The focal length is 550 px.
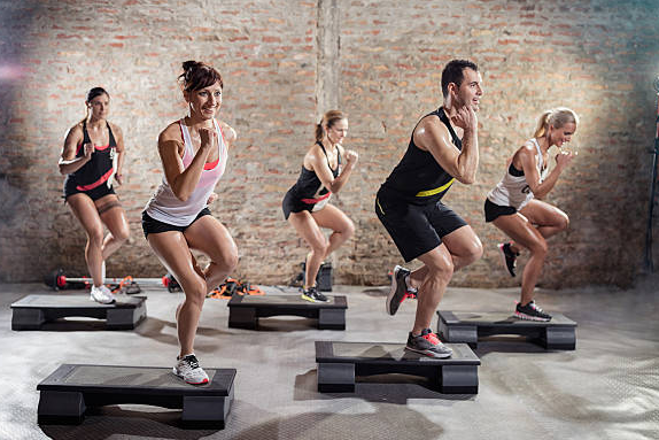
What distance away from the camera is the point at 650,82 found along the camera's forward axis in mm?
6509

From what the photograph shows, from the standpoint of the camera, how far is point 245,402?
10.4 feet

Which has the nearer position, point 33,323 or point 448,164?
point 448,164

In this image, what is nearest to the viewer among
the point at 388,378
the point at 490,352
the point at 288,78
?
the point at 388,378

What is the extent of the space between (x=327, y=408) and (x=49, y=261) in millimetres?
4722

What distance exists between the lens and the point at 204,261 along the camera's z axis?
6.74 m

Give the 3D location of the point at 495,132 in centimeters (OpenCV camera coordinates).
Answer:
(195, -103, 651)

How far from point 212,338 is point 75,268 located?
2.88m

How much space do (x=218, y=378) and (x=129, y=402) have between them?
47 centimetres

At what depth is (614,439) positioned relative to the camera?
2.83 meters

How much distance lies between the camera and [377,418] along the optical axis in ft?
9.81

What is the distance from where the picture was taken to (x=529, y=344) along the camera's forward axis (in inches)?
178

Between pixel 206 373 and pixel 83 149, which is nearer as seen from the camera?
pixel 206 373

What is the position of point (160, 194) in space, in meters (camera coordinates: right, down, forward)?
(-0.91, -0.14, 2.96)

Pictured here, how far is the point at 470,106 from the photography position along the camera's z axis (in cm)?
308

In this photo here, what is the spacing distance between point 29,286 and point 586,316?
5998 mm

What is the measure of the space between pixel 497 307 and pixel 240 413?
11.6 feet

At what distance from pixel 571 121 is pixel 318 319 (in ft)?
8.79

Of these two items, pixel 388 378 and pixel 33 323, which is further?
pixel 33 323

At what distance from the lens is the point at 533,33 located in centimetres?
642

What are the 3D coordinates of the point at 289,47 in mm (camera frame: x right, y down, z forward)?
(-457, -1987, 6358)

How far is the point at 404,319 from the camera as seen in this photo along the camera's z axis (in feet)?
17.0

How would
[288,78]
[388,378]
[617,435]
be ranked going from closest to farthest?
1. [617,435]
2. [388,378]
3. [288,78]
